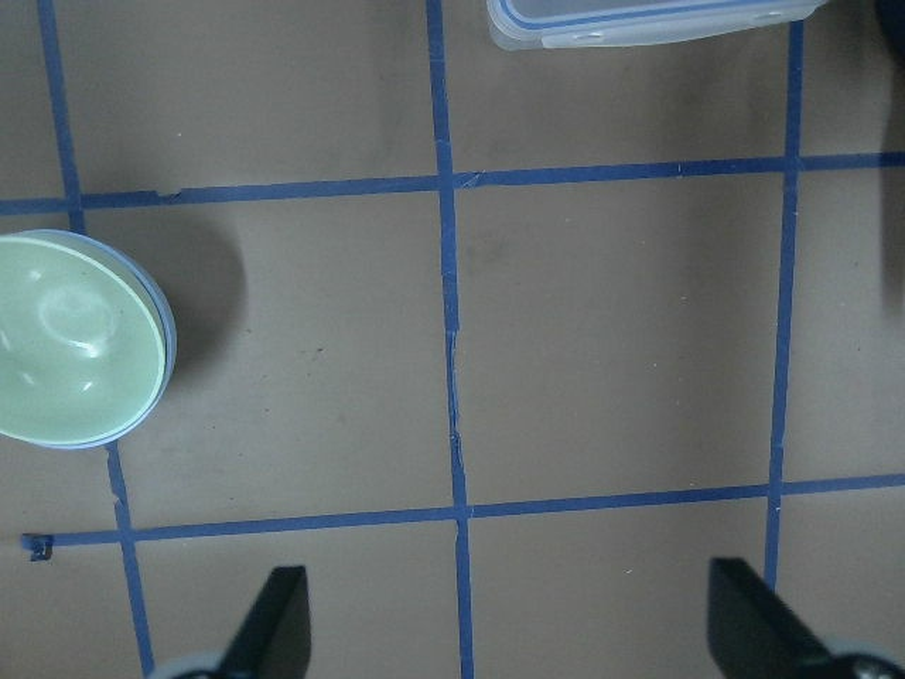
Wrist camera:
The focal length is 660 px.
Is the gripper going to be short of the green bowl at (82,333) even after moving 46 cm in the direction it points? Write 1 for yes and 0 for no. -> 0
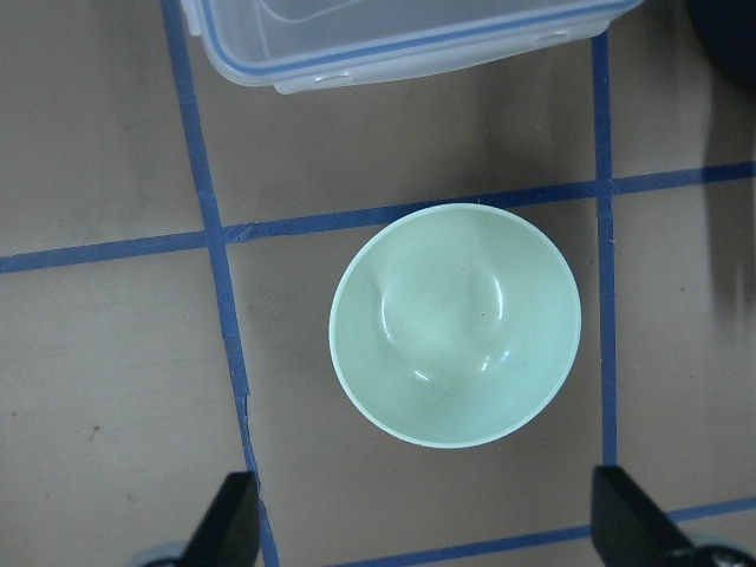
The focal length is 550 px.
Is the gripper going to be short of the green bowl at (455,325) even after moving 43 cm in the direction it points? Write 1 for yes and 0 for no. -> 0
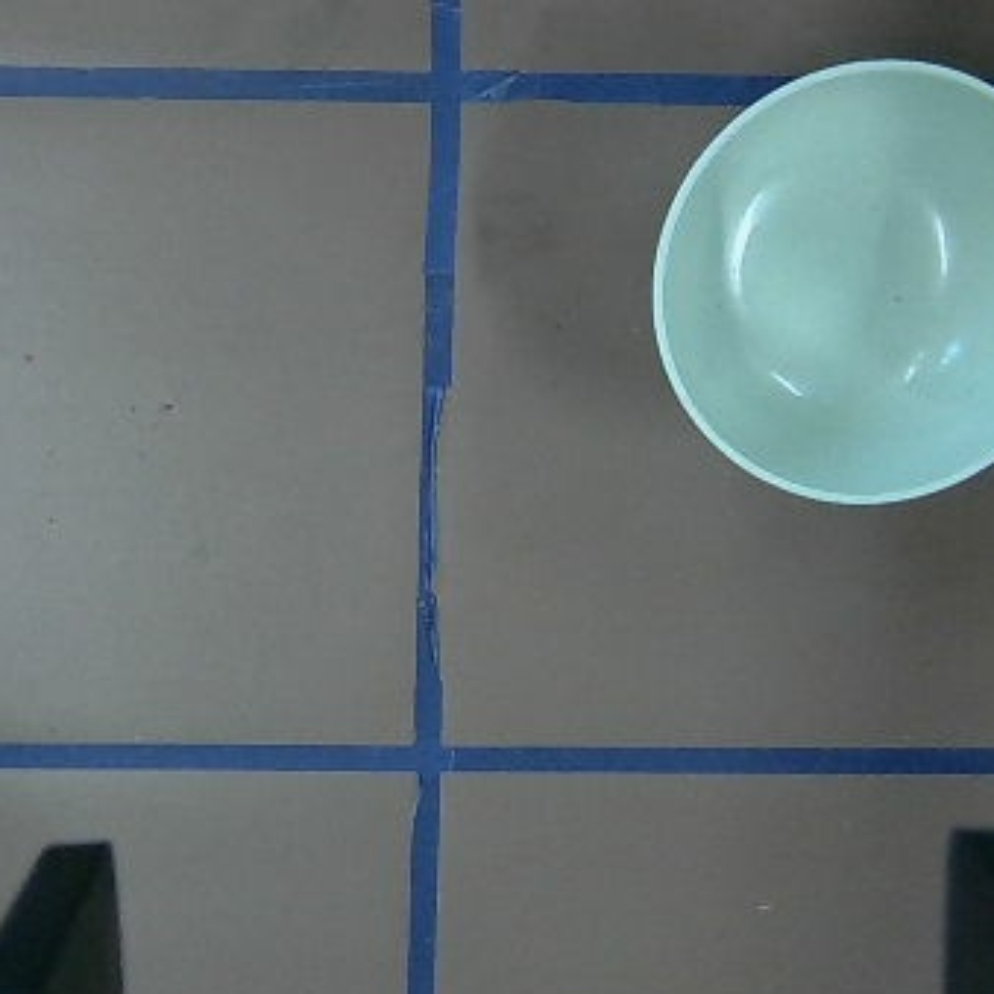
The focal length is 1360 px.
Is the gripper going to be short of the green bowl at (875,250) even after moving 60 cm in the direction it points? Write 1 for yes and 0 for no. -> 0
